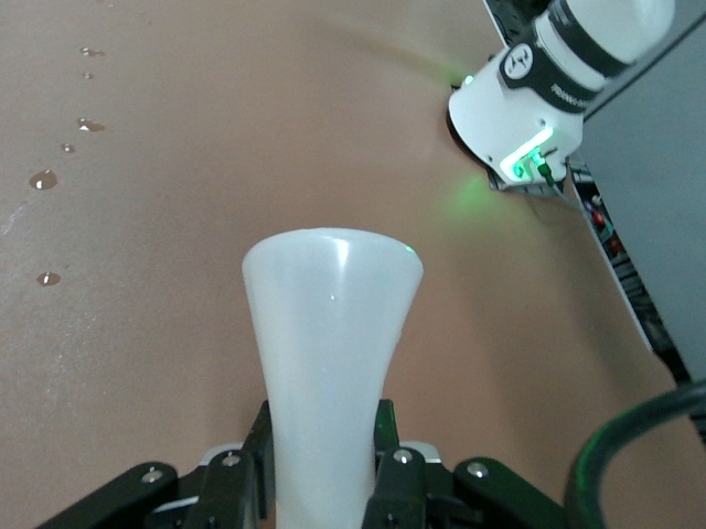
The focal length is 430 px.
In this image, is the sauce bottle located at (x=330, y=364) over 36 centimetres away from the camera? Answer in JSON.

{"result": false}

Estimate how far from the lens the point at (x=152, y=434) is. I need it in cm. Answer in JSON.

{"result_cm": 27.1}

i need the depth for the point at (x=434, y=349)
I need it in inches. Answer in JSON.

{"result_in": 16.1}

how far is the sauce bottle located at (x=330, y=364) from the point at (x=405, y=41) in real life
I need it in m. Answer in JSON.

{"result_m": 0.608}

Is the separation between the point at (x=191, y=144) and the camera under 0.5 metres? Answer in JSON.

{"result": true}

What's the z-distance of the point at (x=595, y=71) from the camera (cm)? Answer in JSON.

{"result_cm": 46.2}

